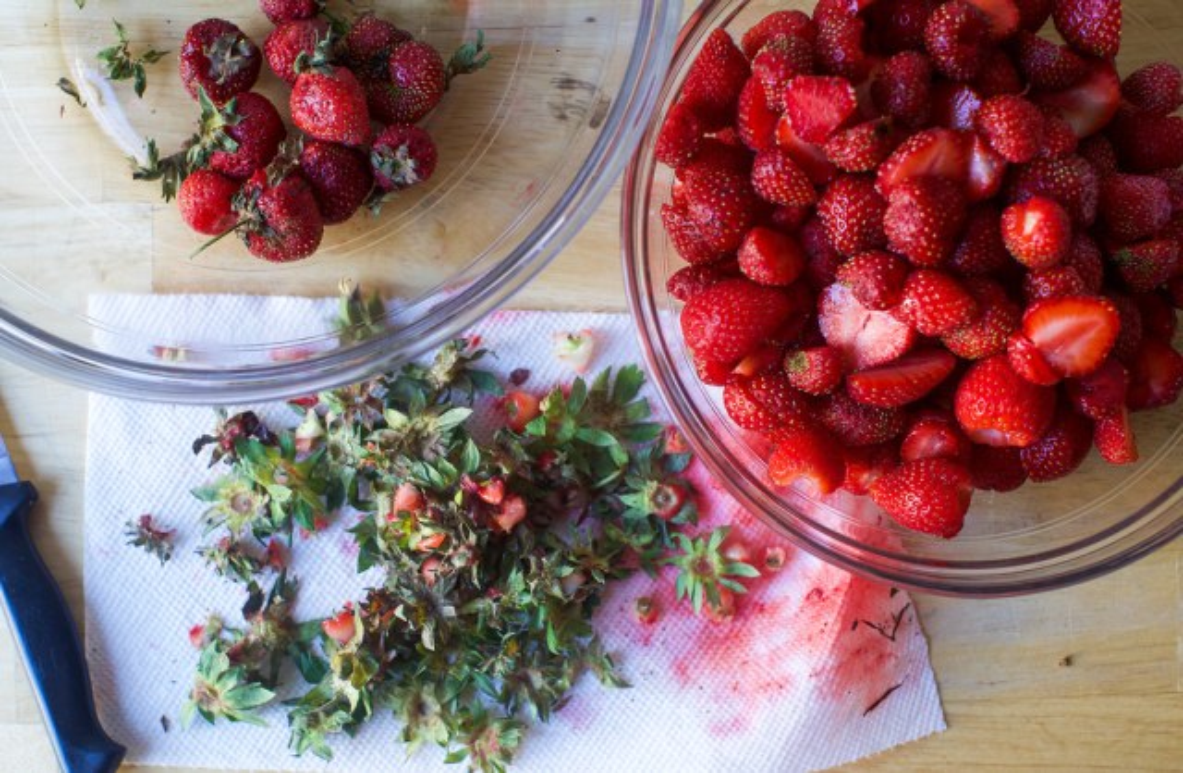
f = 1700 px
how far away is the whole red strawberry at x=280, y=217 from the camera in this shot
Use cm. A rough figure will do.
53 cm
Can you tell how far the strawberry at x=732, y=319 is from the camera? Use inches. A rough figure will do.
20 in
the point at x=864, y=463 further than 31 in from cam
no
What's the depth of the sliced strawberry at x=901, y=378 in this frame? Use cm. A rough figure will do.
50 cm
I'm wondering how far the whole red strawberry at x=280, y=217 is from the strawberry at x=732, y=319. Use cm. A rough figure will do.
14 cm
